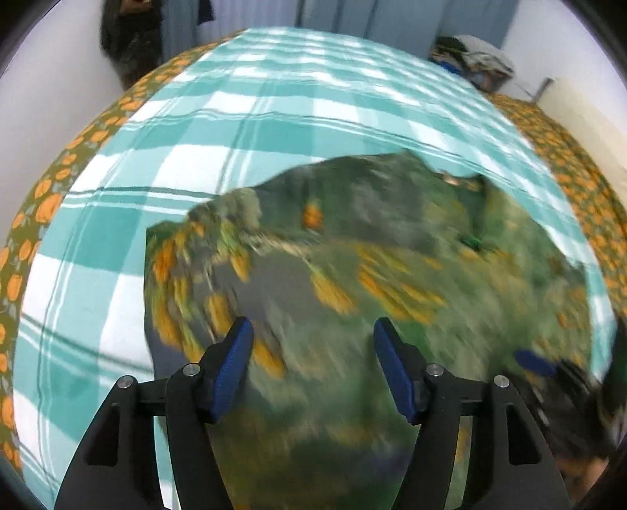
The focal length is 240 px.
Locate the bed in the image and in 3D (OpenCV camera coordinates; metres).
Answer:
(274, 128), at (-0.047, -0.170, 0.281)

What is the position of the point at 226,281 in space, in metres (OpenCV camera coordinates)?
(-0.050, 0.013, 0.136)

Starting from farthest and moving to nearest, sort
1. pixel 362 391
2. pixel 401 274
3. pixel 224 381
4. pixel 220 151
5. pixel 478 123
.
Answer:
pixel 478 123
pixel 220 151
pixel 401 274
pixel 362 391
pixel 224 381

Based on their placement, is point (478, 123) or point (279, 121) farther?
point (478, 123)

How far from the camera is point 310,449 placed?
97mm

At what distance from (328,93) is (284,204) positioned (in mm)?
327

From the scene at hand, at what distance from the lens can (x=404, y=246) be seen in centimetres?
17.6

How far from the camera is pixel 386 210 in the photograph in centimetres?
18.9

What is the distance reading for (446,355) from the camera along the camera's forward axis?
135 mm

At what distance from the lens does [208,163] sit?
23.5cm

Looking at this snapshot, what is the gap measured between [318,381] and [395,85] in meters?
0.65

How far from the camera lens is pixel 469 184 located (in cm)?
26.2

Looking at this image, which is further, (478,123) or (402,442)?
(478,123)

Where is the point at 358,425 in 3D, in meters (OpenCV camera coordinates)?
(0.025, 0.089, 0.106)

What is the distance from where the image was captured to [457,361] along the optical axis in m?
0.13

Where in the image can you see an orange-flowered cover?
(42, 204)

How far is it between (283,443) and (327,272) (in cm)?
10.4

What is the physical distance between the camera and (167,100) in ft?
1.01

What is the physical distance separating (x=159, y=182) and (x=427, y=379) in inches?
10.95
